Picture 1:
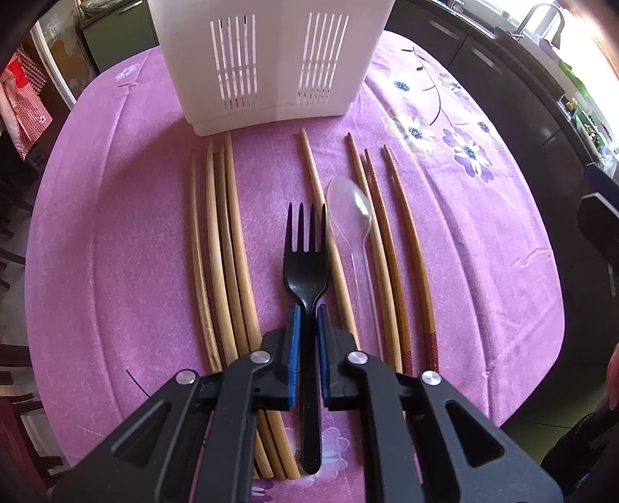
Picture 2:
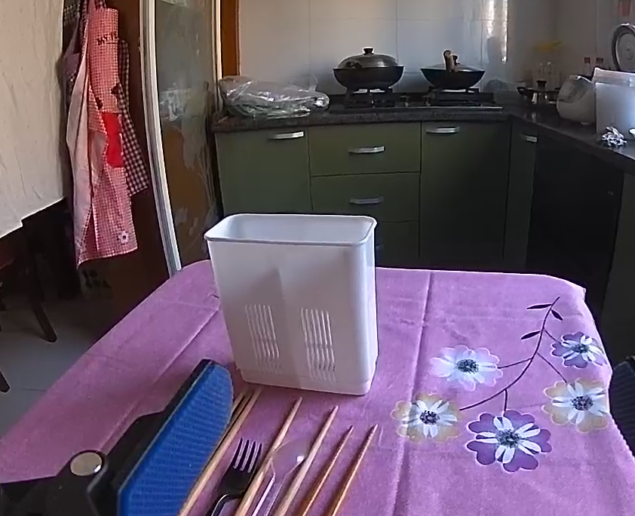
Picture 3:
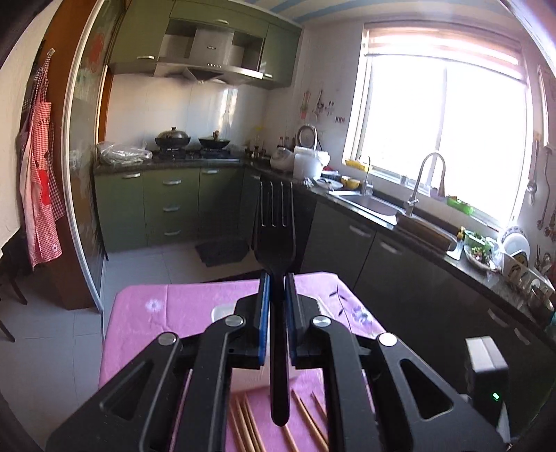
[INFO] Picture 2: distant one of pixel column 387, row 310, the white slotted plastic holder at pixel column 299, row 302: pixel column 387, row 310
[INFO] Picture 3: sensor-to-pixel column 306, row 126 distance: 162.8 cm
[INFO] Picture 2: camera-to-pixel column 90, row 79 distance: 123.7 cm
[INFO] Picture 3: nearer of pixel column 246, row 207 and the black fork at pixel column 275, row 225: the black fork at pixel column 275, row 225
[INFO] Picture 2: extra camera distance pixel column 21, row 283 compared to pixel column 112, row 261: 26.3 cm
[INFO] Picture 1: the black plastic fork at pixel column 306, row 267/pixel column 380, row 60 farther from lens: pixel column 380, row 60
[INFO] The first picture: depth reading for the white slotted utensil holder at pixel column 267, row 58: 10.6 cm
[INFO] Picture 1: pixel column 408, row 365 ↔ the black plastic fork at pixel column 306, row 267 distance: 8.9 cm
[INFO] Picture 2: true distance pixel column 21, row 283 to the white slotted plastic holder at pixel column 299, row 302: 195.7 cm
